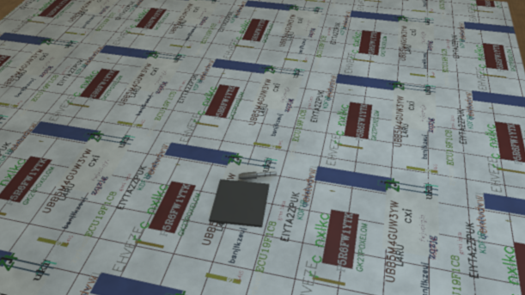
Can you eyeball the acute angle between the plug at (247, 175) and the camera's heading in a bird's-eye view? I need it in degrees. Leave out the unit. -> 86
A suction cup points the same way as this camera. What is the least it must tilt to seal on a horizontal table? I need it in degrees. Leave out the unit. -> 45
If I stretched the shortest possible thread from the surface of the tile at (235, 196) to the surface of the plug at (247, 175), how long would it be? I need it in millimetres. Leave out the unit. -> 4
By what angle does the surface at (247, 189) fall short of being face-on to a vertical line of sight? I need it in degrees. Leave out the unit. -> 0
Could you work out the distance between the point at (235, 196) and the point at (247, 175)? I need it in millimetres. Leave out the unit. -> 40
